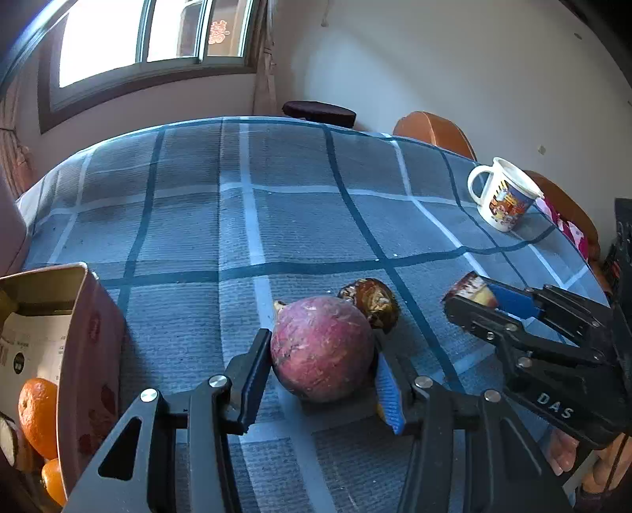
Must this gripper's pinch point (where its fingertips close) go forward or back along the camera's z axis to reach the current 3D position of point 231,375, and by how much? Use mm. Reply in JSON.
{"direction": "back", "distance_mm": 49}

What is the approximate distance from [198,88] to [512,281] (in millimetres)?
1768

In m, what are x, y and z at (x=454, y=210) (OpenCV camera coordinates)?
(0.197, -0.088, 0.304)

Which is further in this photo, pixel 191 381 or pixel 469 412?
pixel 191 381

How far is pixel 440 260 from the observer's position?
214 mm

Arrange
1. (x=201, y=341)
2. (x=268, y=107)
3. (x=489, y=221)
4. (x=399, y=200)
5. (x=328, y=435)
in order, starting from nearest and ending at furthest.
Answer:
1. (x=328, y=435)
2. (x=201, y=341)
3. (x=399, y=200)
4. (x=489, y=221)
5. (x=268, y=107)

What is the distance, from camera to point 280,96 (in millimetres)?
1976

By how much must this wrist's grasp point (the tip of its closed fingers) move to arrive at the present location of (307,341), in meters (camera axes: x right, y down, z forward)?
(-0.004, -0.009, -0.043)

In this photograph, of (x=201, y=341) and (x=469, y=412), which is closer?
(x=469, y=412)

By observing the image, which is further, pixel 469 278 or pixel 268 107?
pixel 268 107

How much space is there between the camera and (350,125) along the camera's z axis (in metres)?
1.736

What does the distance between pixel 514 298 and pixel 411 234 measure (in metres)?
0.128

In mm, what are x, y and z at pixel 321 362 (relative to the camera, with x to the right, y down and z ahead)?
(1, 33, 84)

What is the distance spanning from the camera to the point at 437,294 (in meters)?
0.184

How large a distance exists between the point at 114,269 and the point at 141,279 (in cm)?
3.2

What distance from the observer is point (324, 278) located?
17.3cm

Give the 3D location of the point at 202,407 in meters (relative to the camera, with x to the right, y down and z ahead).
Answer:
(-0.036, 0.042, 0.061)

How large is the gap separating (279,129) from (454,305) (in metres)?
0.259

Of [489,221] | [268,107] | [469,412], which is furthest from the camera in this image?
[268,107]

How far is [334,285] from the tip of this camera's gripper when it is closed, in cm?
4.9

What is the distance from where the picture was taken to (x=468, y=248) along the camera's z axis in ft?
0.771

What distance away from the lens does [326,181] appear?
256 millimetres

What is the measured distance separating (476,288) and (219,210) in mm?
214

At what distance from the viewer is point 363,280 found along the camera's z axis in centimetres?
15.2

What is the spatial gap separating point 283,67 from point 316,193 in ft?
8.081

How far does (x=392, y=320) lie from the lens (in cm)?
13.9

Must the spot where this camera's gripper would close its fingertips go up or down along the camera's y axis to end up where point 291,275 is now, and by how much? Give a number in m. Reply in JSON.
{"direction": "up", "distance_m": 0.032}
